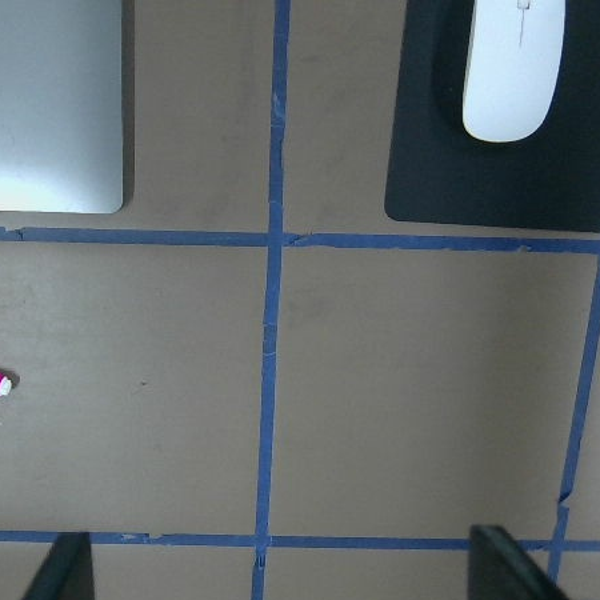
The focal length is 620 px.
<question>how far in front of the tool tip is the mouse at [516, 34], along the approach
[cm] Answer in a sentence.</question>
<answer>The axial distance from the jaws to the mouse at [516, 34] is 25.4 cm.</answer>
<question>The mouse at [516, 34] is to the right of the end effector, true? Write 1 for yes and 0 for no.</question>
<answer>1</answer>
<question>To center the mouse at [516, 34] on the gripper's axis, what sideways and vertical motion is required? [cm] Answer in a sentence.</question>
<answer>To line the gripper up with the mouse at [516, 34] in its own frame, it should move 16.7 cm right and 21.1 cm up.</answer>
